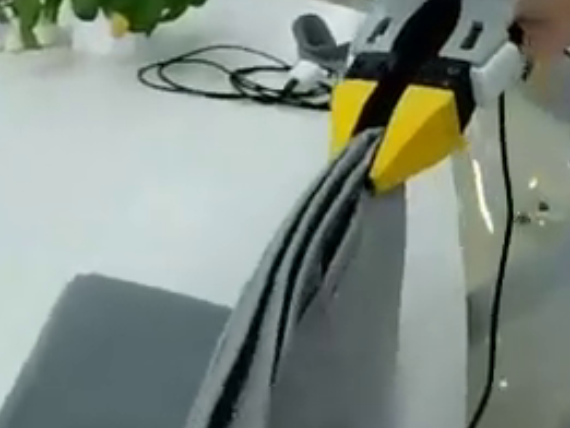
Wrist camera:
1. How much distance separates the camera from the spot at pixel (328, 260), in centimetres?
16.0 centimetres
2. depth from camera for the spot at pixel (147, 394)
Answer in centimetres.
25.1 centimetres
3. Guess how far the spot at pixel (531, 129) is from the lens. Answer in centimetres.
373.3 centimetres
4. Find the depth of the spot at pixel (55, 138). Answer in centimetres.
46.6 centimetres
5. I'd like to know which is nearer the camera: the spot at pixel (394, 389) or the spot at pixel (527, 160).
The spot at pixel (394, 389)
6. Can you estimate how far the spot at pixel (55, 138) is from the spot at pixel (328, 260), in centimetres?
41.9 centimetres
7. How far back from the lens is the spot at pixel (97, 169), in centimetres?
43.0 centimetres
